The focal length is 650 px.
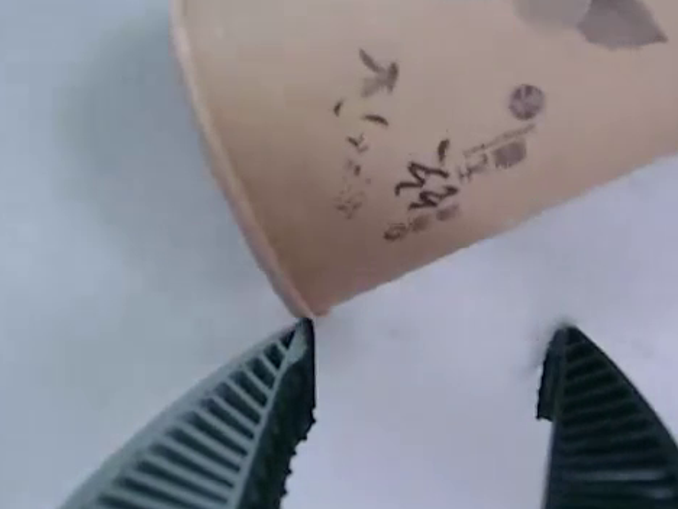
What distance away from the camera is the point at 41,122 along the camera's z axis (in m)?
0.172

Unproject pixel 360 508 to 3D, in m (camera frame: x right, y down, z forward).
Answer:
(0.007, 0.078, 0.204)

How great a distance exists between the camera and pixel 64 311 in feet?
0.627

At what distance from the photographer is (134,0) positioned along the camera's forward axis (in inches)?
6.20

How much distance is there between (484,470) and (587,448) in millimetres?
105

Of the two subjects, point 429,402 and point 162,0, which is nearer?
point 162,0

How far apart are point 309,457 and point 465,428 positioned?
0.048 metres

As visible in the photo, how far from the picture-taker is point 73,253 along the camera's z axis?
184 millimetres

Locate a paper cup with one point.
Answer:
[457,93]

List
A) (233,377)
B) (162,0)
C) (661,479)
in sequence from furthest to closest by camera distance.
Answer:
(162,0)
(233,377)
(661,479)

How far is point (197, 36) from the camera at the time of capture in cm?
10.6

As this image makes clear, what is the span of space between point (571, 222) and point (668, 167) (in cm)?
2.6

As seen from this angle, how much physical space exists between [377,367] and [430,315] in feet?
0.073

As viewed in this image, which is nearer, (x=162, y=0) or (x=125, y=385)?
(x=162, y=0)

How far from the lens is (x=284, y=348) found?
0.396ft

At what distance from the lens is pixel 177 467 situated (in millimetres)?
93

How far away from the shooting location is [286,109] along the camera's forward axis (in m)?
0.107

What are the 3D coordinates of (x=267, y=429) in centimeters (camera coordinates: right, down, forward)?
(-1.1, 2.7, 10.2)
